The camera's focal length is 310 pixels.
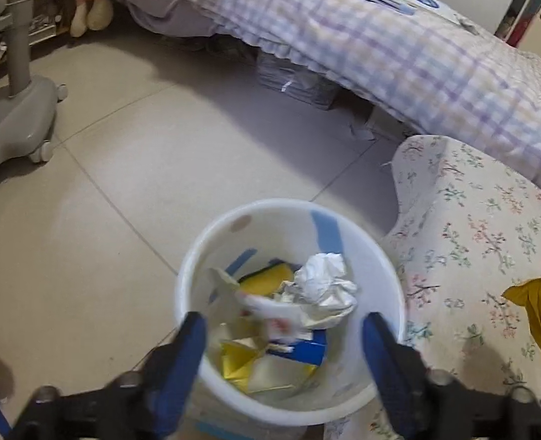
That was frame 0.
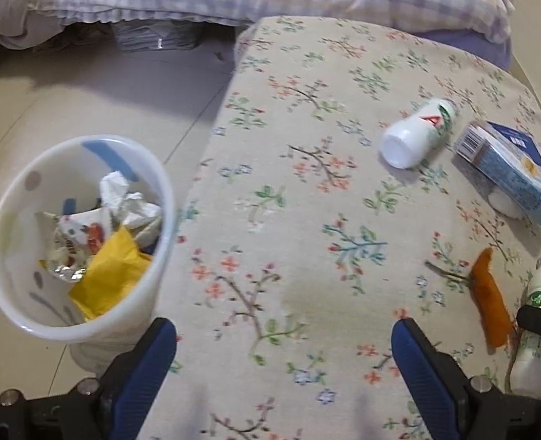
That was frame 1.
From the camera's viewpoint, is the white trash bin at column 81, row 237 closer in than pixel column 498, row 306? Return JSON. {"value": false}
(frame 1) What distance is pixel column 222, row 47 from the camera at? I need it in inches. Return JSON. {"value_in": 33.3}
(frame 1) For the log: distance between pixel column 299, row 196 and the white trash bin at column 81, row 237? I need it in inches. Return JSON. {"value_in": 8.5}
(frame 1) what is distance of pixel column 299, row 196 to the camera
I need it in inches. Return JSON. {"value_in": 8.6}
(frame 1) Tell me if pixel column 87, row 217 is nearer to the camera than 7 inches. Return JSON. {"value": false}
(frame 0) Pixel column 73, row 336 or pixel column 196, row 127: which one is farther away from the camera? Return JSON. {"value": "pixel column 196, row 127"}
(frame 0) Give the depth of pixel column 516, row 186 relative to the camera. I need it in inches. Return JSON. {"value_in": 13.9}
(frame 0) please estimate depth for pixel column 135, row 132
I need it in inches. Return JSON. {"value_in": 28.5}
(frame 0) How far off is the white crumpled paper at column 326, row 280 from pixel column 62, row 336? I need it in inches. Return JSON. {"value_in": 18.1}
